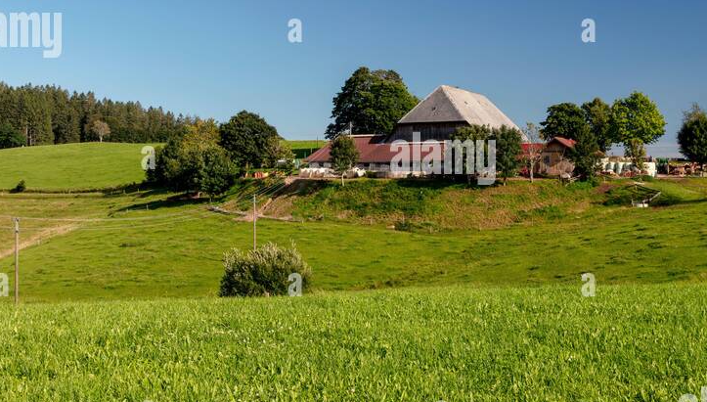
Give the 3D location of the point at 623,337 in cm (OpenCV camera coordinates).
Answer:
(542, 276, 1192)

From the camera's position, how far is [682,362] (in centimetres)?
1020

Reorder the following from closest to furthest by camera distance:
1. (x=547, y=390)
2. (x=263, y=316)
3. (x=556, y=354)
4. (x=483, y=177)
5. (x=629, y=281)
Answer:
(x=547, y=390), (x=556, y=354), (x=263, y=316), (x=629, y=281), (x=483, y=177)

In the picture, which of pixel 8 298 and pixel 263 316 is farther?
pixel 8 298

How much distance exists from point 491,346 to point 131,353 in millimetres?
6890

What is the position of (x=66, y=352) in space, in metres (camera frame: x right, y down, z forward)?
(-5.42, 2.92, 12.93)

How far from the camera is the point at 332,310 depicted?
1654 centimetres

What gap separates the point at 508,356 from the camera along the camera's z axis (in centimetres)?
1125

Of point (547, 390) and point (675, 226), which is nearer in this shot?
point (547, 390)

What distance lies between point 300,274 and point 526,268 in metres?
19.1

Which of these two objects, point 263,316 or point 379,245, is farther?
point 379,245

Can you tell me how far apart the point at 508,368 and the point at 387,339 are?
298 centimetres

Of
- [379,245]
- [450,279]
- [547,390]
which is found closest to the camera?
[547,390]

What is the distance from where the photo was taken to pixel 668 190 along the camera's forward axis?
7065 centimetres

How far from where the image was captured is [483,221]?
6700cm

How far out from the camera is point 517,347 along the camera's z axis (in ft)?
38.7

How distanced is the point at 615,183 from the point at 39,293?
6234 cm

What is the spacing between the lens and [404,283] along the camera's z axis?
150 feet

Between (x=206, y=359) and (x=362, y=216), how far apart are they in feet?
194

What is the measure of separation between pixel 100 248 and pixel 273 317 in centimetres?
5524

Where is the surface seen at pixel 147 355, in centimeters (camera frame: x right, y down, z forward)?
(-384, 294, 1259)

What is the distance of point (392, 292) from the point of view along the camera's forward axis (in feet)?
71.1

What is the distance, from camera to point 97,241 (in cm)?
7024
